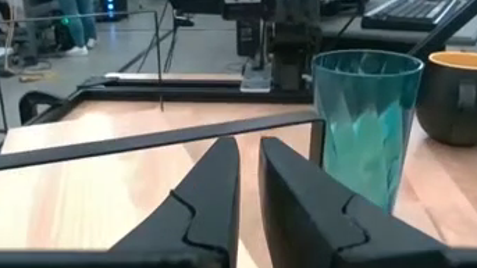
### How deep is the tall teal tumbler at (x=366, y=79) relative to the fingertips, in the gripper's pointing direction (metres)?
0.229

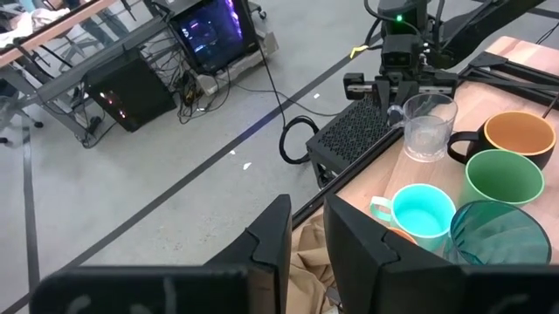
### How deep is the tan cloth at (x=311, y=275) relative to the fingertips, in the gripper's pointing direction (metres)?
0.244

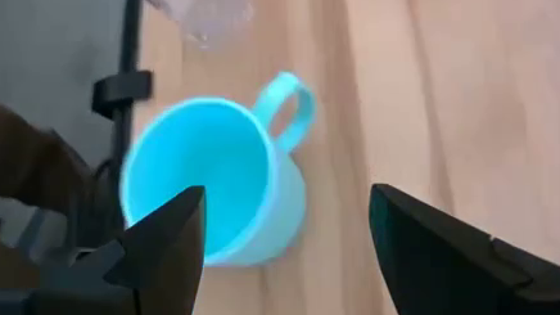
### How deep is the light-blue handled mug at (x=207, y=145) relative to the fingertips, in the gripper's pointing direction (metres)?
0.134

